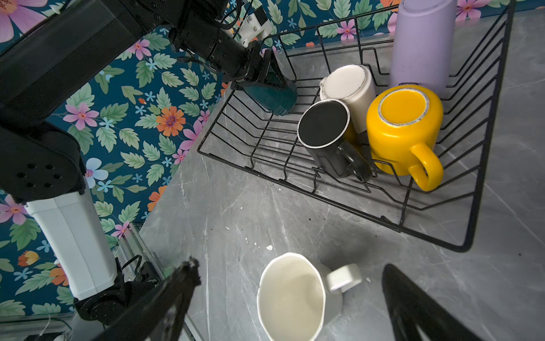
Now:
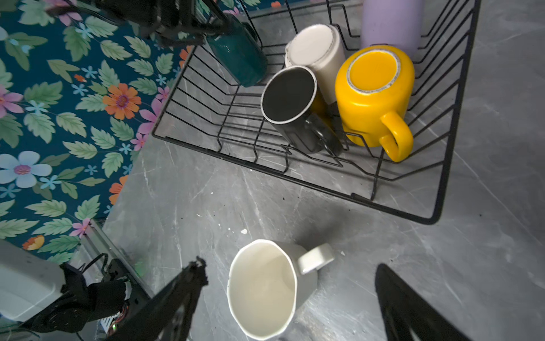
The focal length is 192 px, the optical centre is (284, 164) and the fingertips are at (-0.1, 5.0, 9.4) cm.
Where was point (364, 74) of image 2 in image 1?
[395, 109]
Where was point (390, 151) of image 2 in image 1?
[419, 180]
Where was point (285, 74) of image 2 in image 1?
[320, 106]
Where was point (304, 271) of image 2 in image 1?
[332, 288]
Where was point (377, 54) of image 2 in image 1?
[407, 92]
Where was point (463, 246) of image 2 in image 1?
[500, 286]
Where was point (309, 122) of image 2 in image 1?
[341, 148]
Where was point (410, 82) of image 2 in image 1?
[439, 118]
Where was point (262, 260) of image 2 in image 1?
[290, 275]
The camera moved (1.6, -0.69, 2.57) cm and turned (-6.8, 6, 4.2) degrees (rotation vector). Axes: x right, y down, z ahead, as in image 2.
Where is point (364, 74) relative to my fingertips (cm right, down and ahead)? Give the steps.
In image 1: (395, 109)
Lens distortion: small
Corrected for the turn = (395, 109) rotated by (6.8, -6, -4.2) degrees = (369, 80)
Shift in y = 80 - 74 = 6 px, too small to triangulate
Depth: about 20.1 cm
Right of the camera: about 8.3 cm
Down from the camera: about -8.8 cm
From the fingertips = (right, down, depth) - fingertips = (8.3, -8.8, 20.1) - (-0.1, 5.0, 9.4) = (8.4, -13.8, 10.7) cm
If I closed now, would that point be between the fingertips? no
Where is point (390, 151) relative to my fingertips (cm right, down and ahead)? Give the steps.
In image 1: (419, 180)
Lens distortion: small
Corrected for the turn = (419, 180) rotated by (6.8, -6, -4.2) degrees = (391, 148)
Shift in y = 148 - 151 = -3 px, too small to triangulate
Depth: about 24.0 cm
Right of the camera: about 13.1 cm
Down from the camera: about -1.5 cm
From the fingertips = (right, down, depth) - fingertips = (13.1, -1.5, 24.0) - (-0.1, 5.0, 9.4) = (13.2, -6.5, 14.6) cm
If I closed now, would that point be between the fingertips? no
